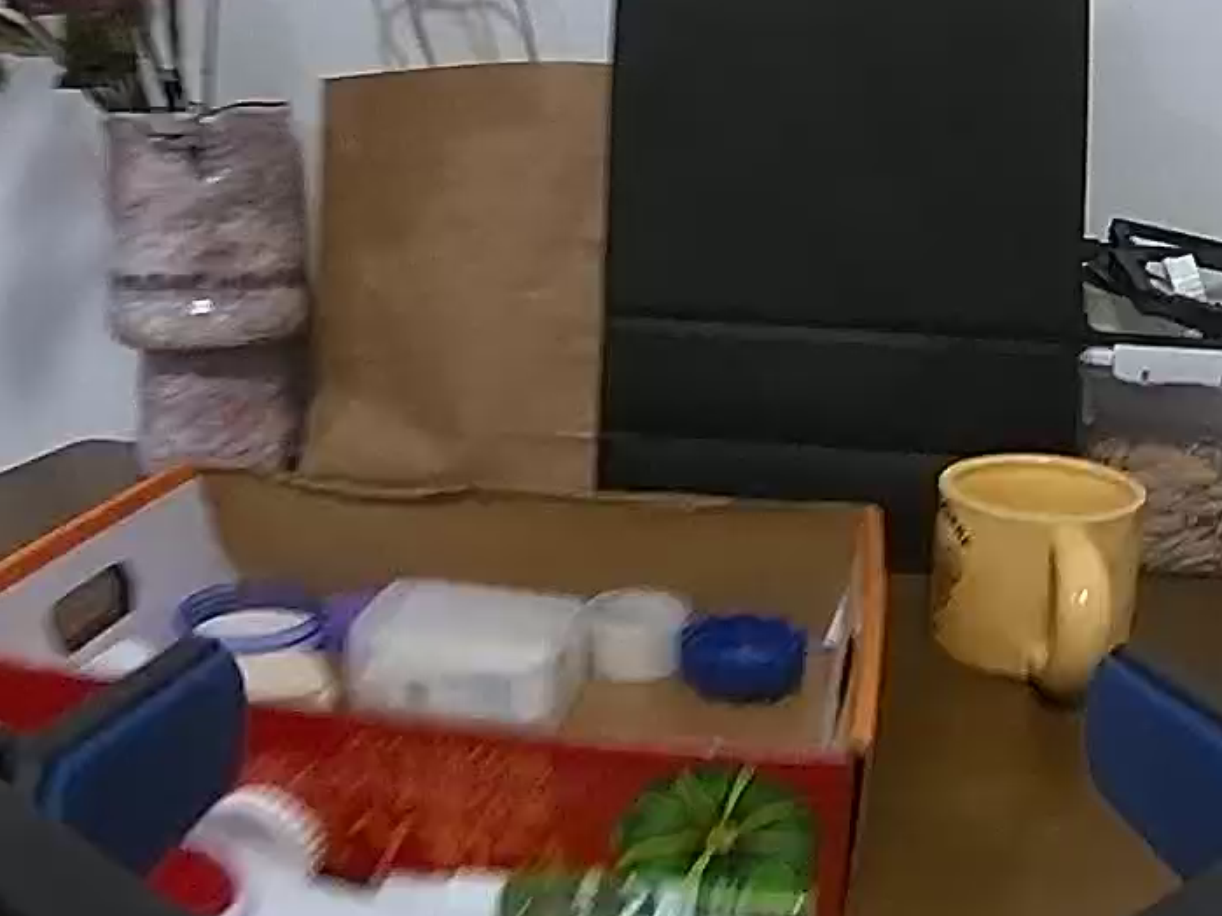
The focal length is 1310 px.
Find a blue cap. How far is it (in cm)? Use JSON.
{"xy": [743, 656], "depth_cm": 52.9}
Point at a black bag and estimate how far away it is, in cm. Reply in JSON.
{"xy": [843, 224], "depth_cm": 66.6}
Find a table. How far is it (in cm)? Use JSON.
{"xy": [1018, 853], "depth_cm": 41.1}
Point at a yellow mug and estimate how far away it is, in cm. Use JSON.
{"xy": [1035, 565], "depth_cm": 53.3}
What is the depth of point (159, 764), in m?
0.105
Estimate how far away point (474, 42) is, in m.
0.811
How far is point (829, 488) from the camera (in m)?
0.688
